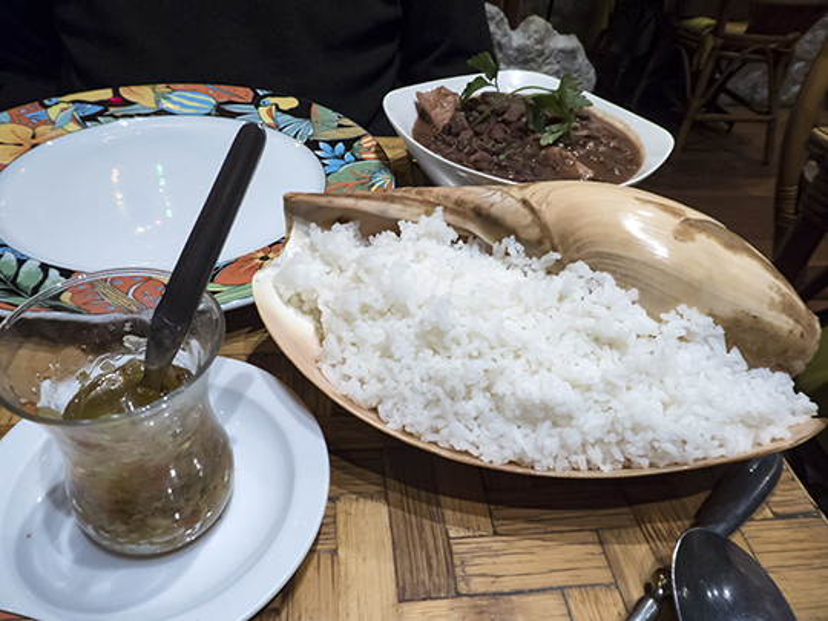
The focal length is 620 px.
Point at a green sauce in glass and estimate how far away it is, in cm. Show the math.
Position in the image: (120, 391)
Edge pixels: (63, 411), (189, 371)
Apparent size = sqrt((189 - 63)**2 + (411 - 371)**2) = 132 px
Physical size ~ 4.4 cm
Depth = focal length * physical size / apparent size = 620 * 4.4 / 132 = 20.7 cm
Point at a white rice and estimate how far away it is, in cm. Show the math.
Position in the image: (526, 354)
Edge pixels: (273, 281), (807, 419)
Apparent size = sqrt((807 - 273)**2 + (419 - 281)**2) = 552 px
Physical size ~ 20.9 cm
Depth = focal length * physical size / apparent size = 620 * 20.9 / 552 = 23.5 cm
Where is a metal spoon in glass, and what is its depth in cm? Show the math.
Position in the image: (178, 292)
Edge pixels: (95, 417), (261, 129)
Apparent size = sqrt((261 - 95)**2 + (417 - 129)**2) = 332 px
Physical size ~ 10.4 cm
Depth = focal length * physical size / apparent size = 620 * 10.4 / 332 = 19.4 cm
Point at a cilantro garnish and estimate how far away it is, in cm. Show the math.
Position in the image: (534, 101)
Edge pixels: (469, 63), (574, 118)
Apparent size = sqrt((574 - 469)**2 + (118 - 63)**2) = 119 px
Physical size ~ 7.2 cm
Depth = focal length * physical size / apparent size = 620 * 7.2 / 119 = 37.5 cm
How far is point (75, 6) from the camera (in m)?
0.458
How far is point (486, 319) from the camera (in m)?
0.245
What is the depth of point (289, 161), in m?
0.370
